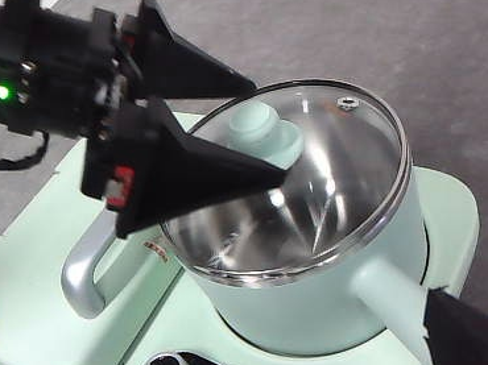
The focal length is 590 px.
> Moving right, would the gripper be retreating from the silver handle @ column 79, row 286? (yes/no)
yes
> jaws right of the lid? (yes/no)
no
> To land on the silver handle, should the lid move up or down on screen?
down
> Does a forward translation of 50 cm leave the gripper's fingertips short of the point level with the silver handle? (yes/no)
no
